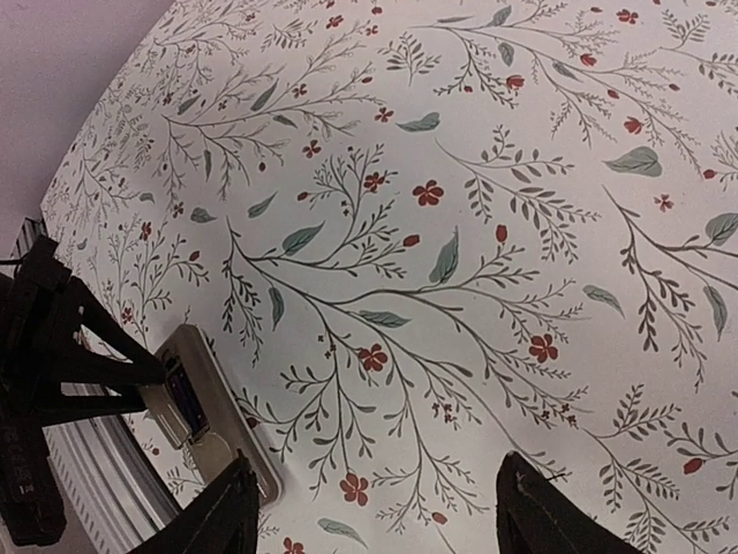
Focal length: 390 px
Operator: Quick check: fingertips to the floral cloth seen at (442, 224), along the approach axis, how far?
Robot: 139 mm
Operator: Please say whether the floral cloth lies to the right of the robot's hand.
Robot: yep
